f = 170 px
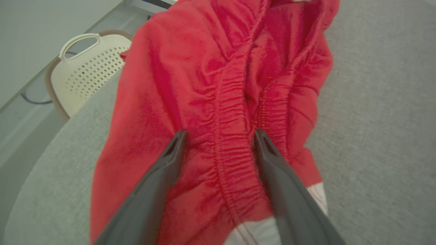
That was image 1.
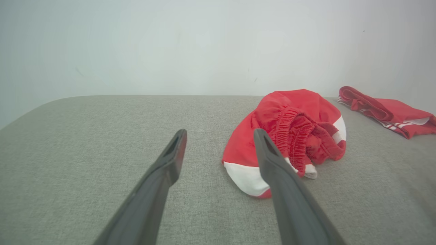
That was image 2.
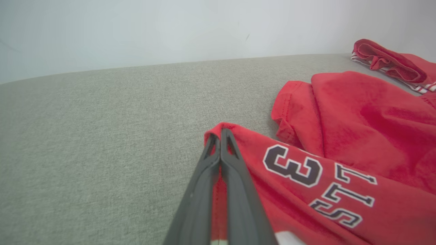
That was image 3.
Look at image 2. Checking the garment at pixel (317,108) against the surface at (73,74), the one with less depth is the garment at pixel (317,108).
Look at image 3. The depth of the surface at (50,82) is 25.3 cm.
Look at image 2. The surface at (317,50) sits 59.0 cm from the camera.
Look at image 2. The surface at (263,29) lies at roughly 53.0 cm from the camera.
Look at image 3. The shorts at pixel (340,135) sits 14.9 cm from the camera.
